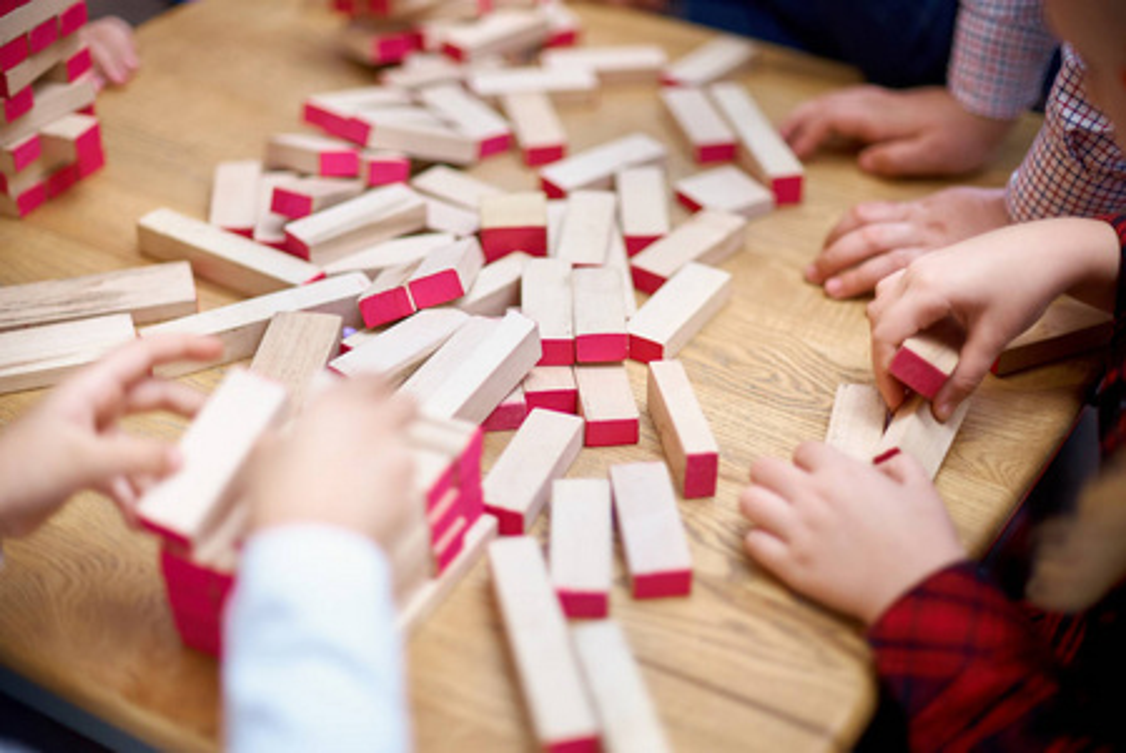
The wooden block at pixel 259,317 — how long is it? Estimated 7.5 centimetres.
Estimate depth: the wooden block at pixel 259,317. Its depth is about 54.3 centimetres.
What distance is there between the wooden block at pixel 259,317 and the scattered wooden block at pixel 221,254? Looks like 3.9 centimetres.
